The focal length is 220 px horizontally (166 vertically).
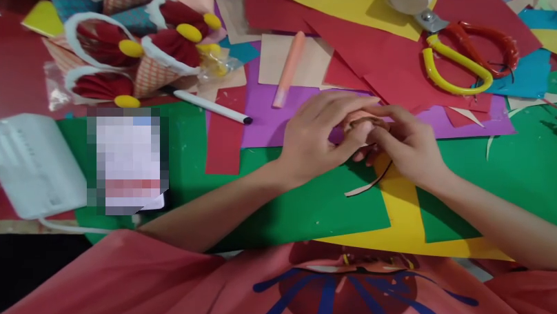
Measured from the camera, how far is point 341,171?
264 millimetres

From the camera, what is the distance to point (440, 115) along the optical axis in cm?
22.5

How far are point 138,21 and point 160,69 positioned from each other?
7.0 cm

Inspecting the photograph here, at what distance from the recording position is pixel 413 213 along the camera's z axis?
0.772 ft

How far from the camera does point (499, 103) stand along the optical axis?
0.21 metres

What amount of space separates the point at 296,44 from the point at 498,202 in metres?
0.33

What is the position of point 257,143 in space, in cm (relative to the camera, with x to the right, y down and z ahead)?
(-2.2, -2.2, 29.6)

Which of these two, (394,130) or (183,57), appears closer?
(394,130)

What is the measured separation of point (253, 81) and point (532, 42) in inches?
13.76

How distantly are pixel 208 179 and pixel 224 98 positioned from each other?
0.14m

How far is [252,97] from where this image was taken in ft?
0.98

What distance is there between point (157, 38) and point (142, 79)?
5.9 cm

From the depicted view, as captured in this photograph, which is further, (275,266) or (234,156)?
(234,156)

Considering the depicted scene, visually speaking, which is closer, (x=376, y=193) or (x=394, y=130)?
(x=394, y=130)

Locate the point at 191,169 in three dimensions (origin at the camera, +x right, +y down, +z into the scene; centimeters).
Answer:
(-10.2, 2.1, 32.2)

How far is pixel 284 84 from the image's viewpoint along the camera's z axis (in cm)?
28.3

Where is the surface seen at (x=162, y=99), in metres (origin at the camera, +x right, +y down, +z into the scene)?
(-0.133, -0.093, 0.331)

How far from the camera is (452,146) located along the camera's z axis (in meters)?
0.22

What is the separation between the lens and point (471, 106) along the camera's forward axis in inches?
8.47

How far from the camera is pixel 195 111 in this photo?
0.32 metres

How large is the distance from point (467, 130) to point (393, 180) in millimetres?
122
